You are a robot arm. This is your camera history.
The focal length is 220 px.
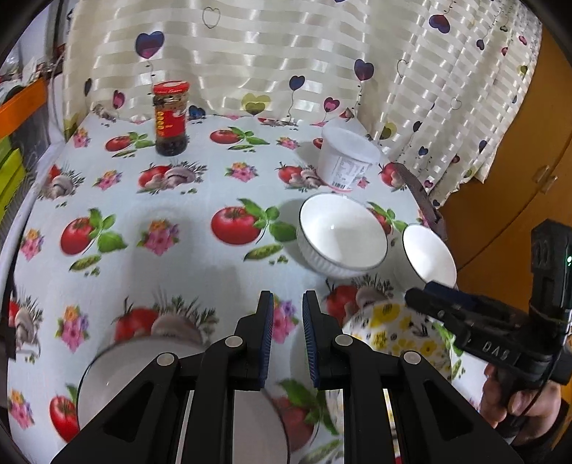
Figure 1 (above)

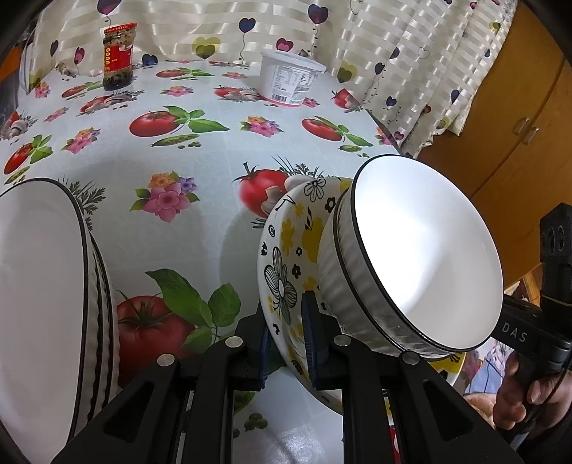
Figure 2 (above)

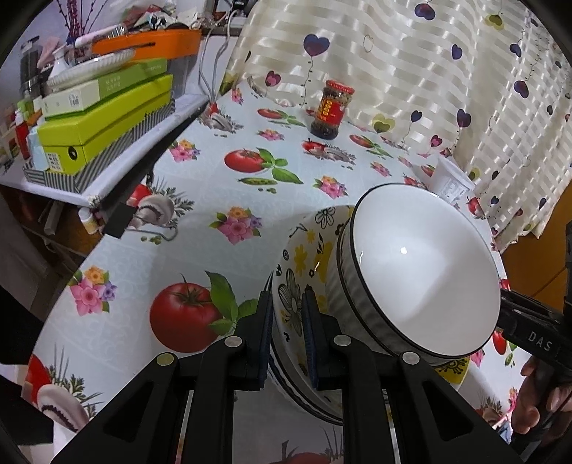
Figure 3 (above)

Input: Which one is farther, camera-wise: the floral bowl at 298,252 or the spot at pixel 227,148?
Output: The spot at pixel 227,148
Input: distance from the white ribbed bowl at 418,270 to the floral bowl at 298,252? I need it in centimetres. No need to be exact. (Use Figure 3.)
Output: 9 cm
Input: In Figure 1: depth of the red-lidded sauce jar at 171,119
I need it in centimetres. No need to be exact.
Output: 31 cm
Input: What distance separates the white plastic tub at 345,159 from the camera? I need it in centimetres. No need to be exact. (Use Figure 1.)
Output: 35 cm
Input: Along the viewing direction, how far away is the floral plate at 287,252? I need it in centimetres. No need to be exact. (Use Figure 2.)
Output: 13 cm
